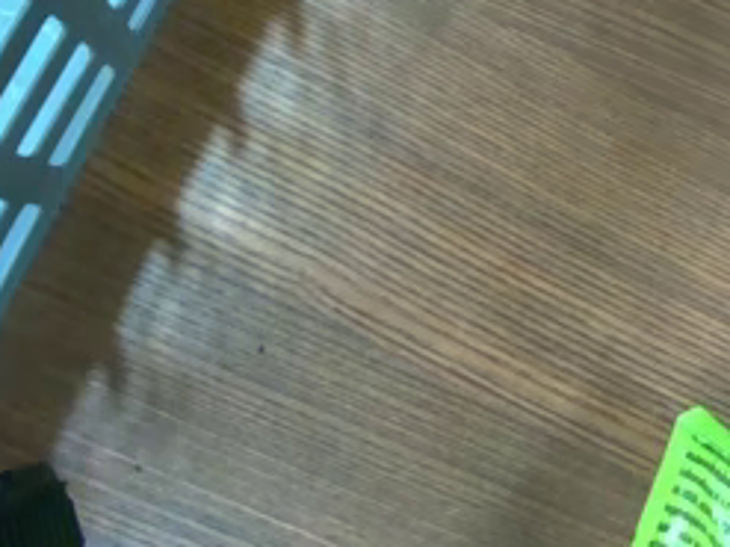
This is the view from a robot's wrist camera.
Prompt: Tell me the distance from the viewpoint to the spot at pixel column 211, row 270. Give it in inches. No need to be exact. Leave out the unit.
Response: 11

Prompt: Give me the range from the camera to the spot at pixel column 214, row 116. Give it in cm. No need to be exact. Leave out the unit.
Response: 29

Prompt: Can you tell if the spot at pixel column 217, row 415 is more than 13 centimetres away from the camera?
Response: Yes.

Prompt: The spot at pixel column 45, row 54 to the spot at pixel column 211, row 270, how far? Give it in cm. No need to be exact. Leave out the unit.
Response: 10

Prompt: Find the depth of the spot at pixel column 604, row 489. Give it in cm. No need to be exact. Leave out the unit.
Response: 28

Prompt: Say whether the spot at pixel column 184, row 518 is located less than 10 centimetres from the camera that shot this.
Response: No.

